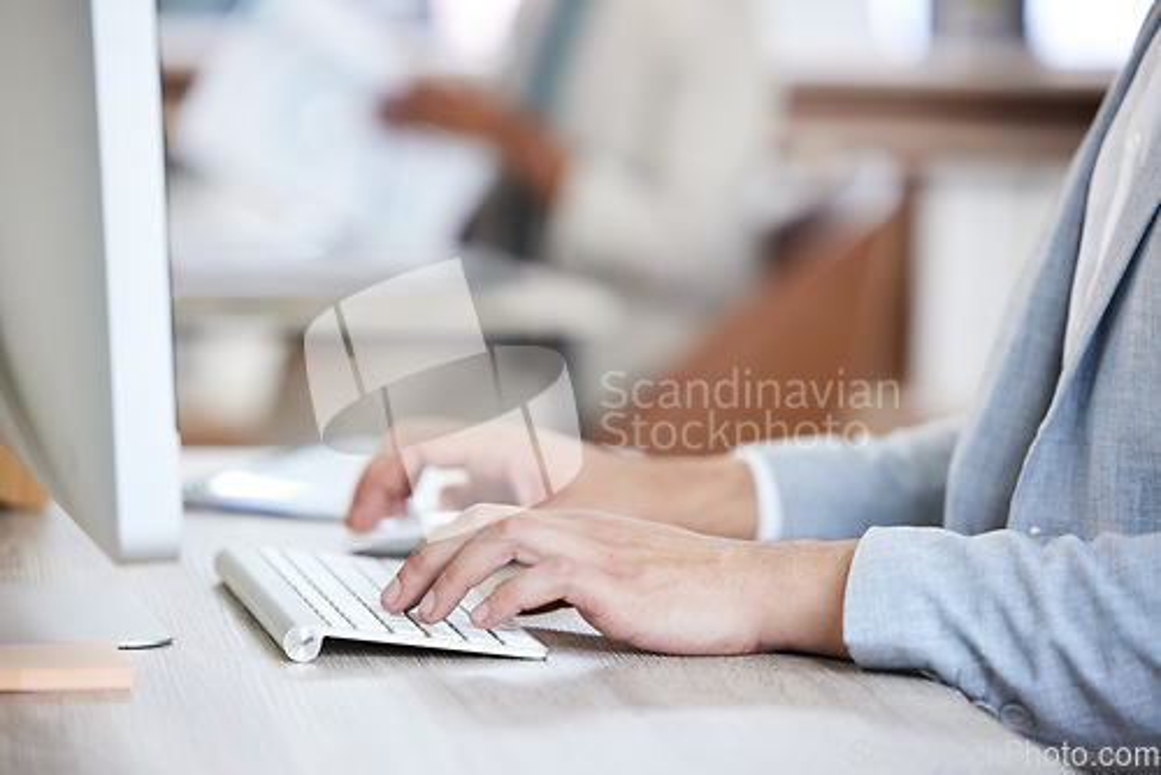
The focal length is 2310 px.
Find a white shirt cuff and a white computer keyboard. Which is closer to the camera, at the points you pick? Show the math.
White shirt cuff: pixel (765, 493), depth ≈ 122.7 cm
White computer keyboard: pixel (349, 604), depth ≈ 101.0 cm
Comparison: 101.0 < 122.7
Answer: white computer keyboard
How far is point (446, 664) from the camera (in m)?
0.957
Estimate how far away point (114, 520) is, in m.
0.858
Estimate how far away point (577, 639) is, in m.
0.997
